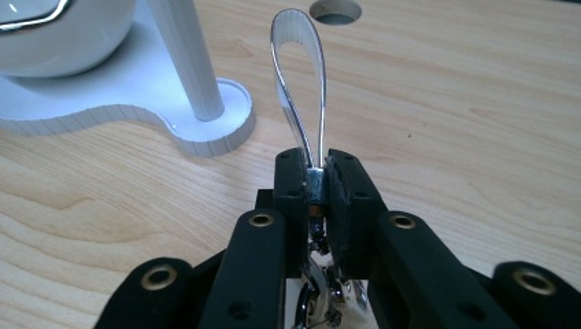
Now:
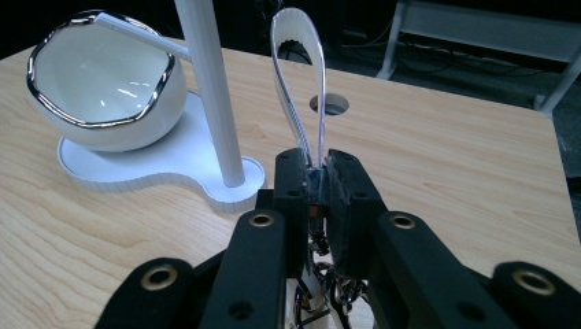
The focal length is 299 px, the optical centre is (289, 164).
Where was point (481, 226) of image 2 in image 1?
[555, 165]
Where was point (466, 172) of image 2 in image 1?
[526, 92]
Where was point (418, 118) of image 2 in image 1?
[456, 25]
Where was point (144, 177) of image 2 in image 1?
[84, 112]
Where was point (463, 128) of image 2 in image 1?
[518, 36]
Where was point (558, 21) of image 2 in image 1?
out of view
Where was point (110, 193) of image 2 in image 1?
[40, 137]
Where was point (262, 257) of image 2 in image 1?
on the gripper
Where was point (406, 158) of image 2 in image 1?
[443, 77]
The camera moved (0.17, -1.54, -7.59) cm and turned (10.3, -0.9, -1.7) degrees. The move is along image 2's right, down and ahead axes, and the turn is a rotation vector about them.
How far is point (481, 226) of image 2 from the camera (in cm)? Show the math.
Match in image 1: (555, 165)
Lens distortion: small
With the camera's turn undone = (555, 165) rotated by (-10.3, 0.9, 1.7) degrees = (568, 228)
Disparity in x = 568 - 481 = 87 px
Pixels from centre = 568 - 289 = 279 px
Depth = (focal length * move right - pixels from centre * move ahead) / disparity = (299 * 0.17 - 279 * (-7.59)) / 87 = (50.83 - (-2117.61)) / 87 = 2168.44 / 87 = 24.9 cm
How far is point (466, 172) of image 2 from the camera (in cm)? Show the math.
Match in image 1: (526, 92)
Lens distortion: small
With the camera's turn undone = (526, 92) rotated by (-10.3, 0.9, 1.7) degrees = (529, 154)
Disparity in x = 529 - 466 = 63 px
Pixels from centre = 529 - 289 = 240 px
Depth = (focal length * move right - pixels from centre * move ahead) / disparity = (299 * 0.17 - 240 * (-7.59)) / 63 = (50.83 - (-1821.6)) / 63 = 1872.43 / 63 = 29.7 cm
